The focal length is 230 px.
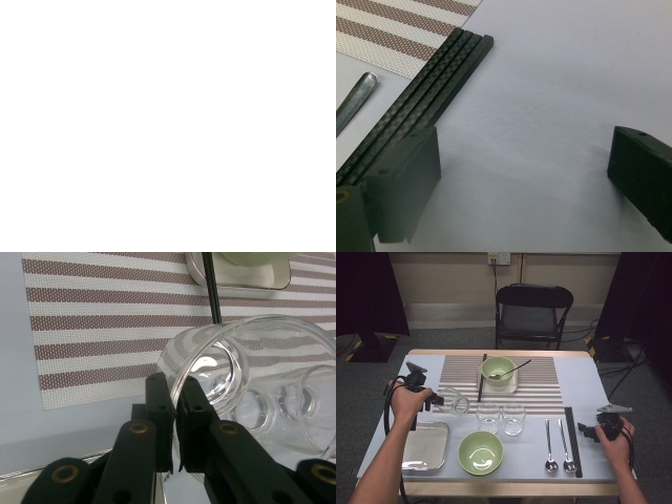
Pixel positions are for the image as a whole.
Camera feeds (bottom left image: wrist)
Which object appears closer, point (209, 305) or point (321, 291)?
point (209, 305)

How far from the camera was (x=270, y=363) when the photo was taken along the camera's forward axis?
0.20 m

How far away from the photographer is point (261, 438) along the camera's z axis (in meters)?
0.22

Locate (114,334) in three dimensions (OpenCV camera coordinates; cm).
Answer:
(-4.6, -3.7, 19.1)

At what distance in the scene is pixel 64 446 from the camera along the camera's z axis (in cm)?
16.1

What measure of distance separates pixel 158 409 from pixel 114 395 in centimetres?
11.0

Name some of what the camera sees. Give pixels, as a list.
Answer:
- glass [261,394]

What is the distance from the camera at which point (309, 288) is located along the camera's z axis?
1.148ft

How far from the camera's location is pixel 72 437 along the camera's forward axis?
0.540 feet

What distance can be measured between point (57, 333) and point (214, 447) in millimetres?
150

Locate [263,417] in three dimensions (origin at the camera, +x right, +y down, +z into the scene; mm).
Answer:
(88, 36, 219)

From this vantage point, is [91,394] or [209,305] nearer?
[91,394]

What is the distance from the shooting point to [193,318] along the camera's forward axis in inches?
9.30

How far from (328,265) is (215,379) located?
336 mm

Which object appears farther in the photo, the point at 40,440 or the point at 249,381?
the point at 249,381

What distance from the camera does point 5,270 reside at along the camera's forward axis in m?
0.15

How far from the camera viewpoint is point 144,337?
0.20m

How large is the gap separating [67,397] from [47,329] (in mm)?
54
